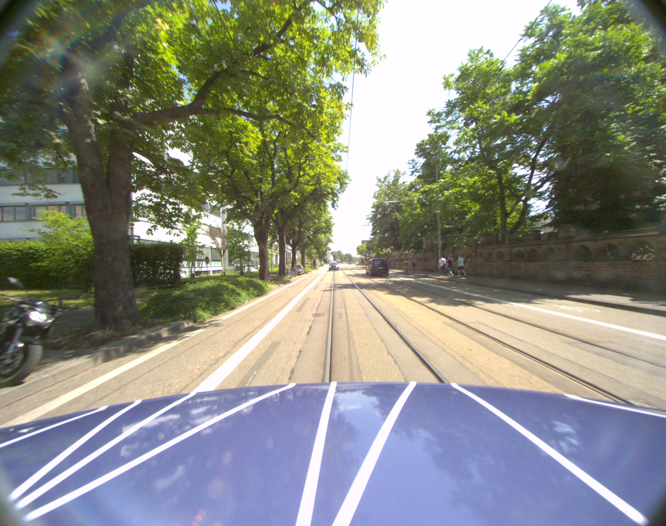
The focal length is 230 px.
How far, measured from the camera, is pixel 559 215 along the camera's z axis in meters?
17.7

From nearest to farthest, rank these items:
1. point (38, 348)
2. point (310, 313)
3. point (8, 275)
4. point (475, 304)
1. point (38, 348)
2. point (310, 313)
3. point (475, 304)
4. point (8, 275)

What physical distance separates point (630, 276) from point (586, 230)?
889 centimetres

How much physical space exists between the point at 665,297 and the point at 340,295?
11.4m

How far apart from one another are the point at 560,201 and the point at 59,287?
31.7m

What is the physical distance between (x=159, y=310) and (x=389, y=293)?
962cm

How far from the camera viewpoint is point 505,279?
14740 mm

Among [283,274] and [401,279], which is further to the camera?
[283,274]

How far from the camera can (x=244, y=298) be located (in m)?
10.6

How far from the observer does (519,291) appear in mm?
11246

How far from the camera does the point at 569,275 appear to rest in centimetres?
1079

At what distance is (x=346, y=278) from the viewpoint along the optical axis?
79.1 ft

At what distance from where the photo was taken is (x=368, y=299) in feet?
35.2

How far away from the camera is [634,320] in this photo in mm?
6239

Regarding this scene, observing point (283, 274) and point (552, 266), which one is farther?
point (283, 274)

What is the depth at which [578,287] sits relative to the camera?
1042cm

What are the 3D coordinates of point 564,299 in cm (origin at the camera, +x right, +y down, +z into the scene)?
(859, 125, 875)

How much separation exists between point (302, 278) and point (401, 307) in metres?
18.5

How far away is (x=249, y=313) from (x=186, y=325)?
6.71 feet

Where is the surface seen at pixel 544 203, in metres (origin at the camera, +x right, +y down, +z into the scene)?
(14.30, -4.24, 15.94)

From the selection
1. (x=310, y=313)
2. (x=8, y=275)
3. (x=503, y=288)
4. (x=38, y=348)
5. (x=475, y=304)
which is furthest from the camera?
(x=8, y=275)

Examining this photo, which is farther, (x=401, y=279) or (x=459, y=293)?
(x=401, y=279)

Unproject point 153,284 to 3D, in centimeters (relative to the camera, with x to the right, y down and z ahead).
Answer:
(-1100, 115, 1426)
